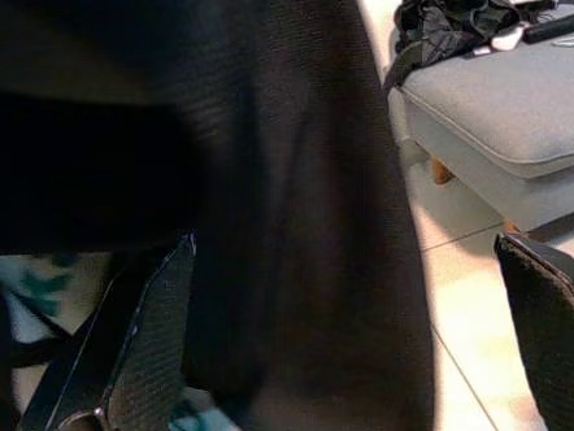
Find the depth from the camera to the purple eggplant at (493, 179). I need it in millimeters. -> not in this picture
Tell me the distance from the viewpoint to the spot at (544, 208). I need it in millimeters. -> 923
